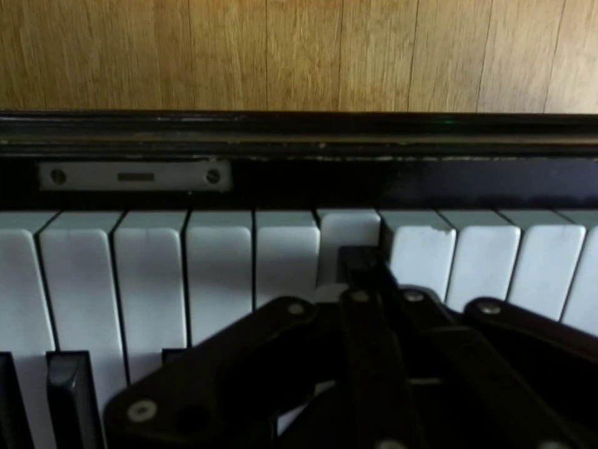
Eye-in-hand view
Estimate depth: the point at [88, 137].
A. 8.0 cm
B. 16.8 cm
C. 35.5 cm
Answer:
B
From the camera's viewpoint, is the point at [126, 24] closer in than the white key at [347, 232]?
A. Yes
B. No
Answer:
B
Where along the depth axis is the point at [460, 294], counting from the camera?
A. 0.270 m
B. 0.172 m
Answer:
B
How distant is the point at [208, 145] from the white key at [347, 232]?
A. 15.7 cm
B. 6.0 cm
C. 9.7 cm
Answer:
B
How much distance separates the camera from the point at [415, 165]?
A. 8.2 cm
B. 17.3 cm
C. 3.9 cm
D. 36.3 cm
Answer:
B
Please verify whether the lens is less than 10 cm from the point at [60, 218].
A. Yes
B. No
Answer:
B
